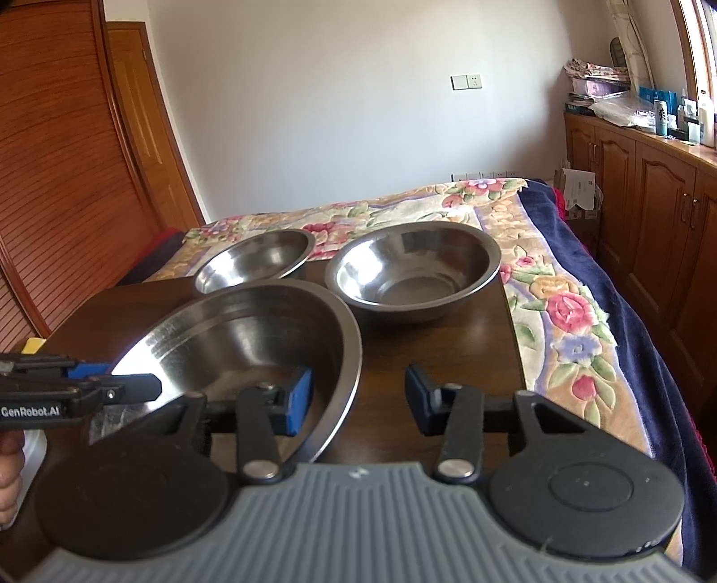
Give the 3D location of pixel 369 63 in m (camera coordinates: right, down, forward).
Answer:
(0.047, -1.299, 1.541)

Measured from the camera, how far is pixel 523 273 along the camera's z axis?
690mm

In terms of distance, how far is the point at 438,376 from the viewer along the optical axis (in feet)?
0.643

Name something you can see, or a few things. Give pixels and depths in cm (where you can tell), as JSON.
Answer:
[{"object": "small bowl", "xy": [255, 260], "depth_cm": 34.0}, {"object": "wooden slatted door", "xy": [58, 179]}, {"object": "large bowl", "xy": [251, 340], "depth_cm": 19.8}, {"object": "medium bowl", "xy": [412, 273], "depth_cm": 28.3}]

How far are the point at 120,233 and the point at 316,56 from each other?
55.94 inches

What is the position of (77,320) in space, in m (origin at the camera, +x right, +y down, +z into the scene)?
(-0.482, 0.043, 0.410)

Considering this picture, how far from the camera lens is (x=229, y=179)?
2082mm

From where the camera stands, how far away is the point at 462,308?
0.791ft

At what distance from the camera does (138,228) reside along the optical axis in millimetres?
1122

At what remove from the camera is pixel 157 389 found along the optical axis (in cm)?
16.3

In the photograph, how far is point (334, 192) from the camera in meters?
2.032

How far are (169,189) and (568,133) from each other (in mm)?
2539

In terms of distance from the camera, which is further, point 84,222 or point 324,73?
point 324,73

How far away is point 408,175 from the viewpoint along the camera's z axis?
1.893 meters

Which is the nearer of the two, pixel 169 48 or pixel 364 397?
pixel 364 397

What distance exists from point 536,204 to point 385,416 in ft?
3.341

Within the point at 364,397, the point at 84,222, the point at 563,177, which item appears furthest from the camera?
the point at 563,177

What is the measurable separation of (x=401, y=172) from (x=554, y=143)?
96.9cm
